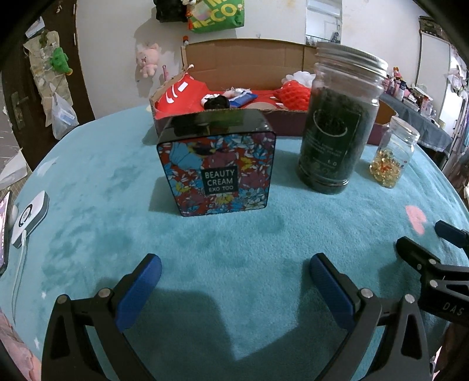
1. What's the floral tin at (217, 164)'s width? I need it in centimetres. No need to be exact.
About 7 cm.
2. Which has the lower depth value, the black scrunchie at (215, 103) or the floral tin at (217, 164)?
The floral tin.
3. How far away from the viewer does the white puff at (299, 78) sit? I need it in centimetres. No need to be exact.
About 30 cm.
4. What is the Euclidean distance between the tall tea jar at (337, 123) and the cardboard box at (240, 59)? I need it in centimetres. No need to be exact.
About 36 cm.
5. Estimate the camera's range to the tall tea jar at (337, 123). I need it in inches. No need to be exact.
About 4 in.
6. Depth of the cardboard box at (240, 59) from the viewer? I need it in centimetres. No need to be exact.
About 32 cm.
